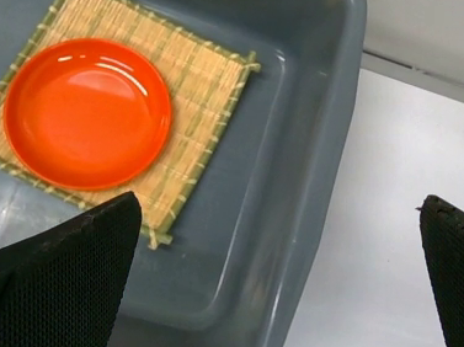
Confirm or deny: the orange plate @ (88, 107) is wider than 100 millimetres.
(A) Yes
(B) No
A

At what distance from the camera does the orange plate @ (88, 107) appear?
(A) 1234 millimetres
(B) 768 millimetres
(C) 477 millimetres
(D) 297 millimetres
C

